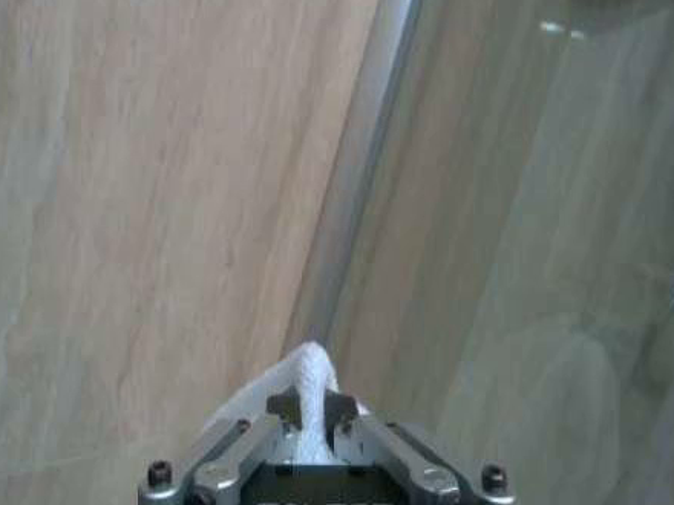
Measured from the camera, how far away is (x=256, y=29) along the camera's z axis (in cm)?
46.8

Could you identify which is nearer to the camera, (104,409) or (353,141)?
(104,409)

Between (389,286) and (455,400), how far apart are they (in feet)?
0.396

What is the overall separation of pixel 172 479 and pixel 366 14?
53.9 cm

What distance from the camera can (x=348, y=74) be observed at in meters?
0.597

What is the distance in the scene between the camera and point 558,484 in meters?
0.513

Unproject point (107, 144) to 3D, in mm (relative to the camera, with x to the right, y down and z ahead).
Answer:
(-181, -64, 378)

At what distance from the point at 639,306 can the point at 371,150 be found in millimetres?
296

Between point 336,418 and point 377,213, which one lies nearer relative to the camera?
point 336,418

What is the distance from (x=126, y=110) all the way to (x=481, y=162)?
0.375m

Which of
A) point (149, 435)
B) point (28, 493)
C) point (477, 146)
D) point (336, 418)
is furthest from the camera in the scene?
point (477, 146)

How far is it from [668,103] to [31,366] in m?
0.586

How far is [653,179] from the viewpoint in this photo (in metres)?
0.494

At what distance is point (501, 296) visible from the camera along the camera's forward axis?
21.69 inches

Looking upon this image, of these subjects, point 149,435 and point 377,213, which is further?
point 377,213

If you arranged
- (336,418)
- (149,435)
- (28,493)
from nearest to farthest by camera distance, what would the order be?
(336,418), (28,493), (149,435)

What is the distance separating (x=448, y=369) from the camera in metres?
0.572

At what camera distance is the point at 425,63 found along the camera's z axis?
60.5 cm

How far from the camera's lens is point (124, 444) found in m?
0.479

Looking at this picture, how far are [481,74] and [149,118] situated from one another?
0.366 metres

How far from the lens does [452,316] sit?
0.573 meters

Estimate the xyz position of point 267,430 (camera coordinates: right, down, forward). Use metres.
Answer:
(-0.023, 0.044, 0.162)

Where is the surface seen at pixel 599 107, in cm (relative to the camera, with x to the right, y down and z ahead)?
(25.6, -10.7, 51.9)
